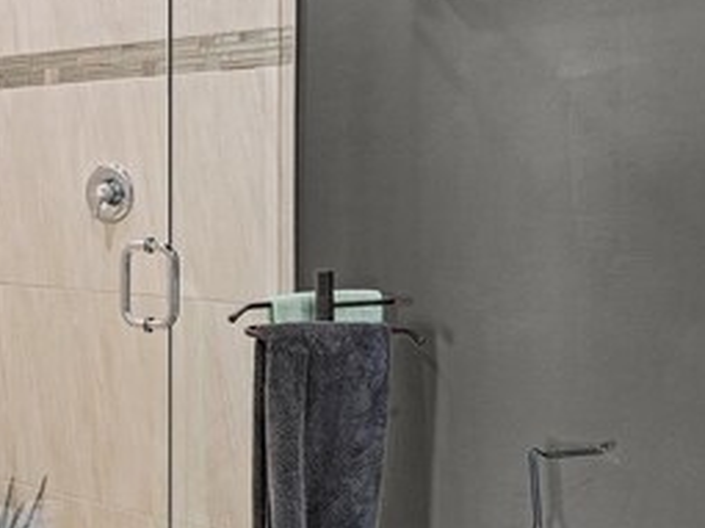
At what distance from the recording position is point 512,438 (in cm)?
210

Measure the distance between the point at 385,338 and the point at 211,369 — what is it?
0.38 meters

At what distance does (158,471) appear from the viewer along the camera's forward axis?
1727 mm

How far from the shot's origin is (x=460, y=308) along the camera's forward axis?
2.12 meters

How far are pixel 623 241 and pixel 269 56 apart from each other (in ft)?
2.89

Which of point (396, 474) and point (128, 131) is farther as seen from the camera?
point (396, 474)

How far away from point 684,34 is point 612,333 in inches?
25.0

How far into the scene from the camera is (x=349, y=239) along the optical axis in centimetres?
218

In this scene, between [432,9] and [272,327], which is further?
[432,9]

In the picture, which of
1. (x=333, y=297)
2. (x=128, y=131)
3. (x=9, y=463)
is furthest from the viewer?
(x=333, y=297)

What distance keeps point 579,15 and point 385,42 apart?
419mm

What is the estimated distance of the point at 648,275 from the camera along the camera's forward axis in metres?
2.00

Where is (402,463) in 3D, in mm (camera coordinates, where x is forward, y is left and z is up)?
(2176, -101, -474)

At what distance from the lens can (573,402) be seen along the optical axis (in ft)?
6.75

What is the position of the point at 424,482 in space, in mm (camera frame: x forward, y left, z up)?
(2160, -150, -513)

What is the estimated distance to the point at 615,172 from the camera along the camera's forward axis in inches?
78.8

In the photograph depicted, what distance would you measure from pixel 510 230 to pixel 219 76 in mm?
743

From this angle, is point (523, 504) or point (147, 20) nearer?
point (147, 20)

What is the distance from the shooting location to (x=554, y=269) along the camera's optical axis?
2052mm

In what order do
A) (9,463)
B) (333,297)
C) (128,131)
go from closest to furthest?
1. (9,463)
2. (128,131)
3. (333,297)

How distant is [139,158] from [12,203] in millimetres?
366

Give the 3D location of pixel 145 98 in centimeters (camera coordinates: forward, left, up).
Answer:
(162, 40, 33)

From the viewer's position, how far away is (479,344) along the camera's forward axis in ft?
6.93
